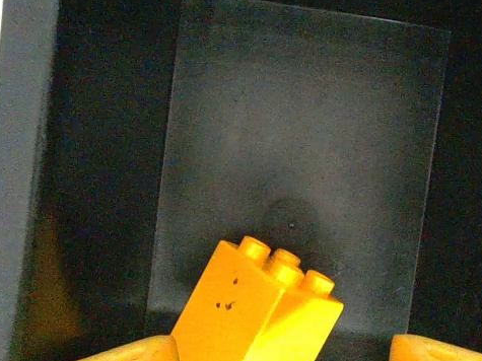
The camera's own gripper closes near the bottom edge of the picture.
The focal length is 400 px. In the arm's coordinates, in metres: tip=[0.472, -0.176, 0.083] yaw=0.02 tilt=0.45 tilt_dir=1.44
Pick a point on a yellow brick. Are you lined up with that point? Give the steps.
Yellow brick: pixel (256, 328)
Going straight down, the gripper lands at: (278, 333)
Offset right in the image ≈ -0.007 m
Offset up in the image ≈ 0.002 m
Image right, in the arm's axes = (cos(yaw), sin(yaw)) = (cos(0.02), sin(0.02)) = (1.000, 0.020)
Image up, in the arm's axes = (-sin(yaw), cos(yaw)) = (-0.020, 1.000)
Move = offset right · image right + offset up · image up = -0.007 · (1.000, 0.020) + 0.002 · (-0.020, 1.000) = (-0.007, 0.002) m
New position = tip + move = (0.472, -0.176) + (-0.007, 0.002) = (0.465, -0.174) m
Length of the move = √((-0.007)² + 0.002²) = 0.007 m
Lined up (within 0.02 m)? 0.007 < 0.02, so yes
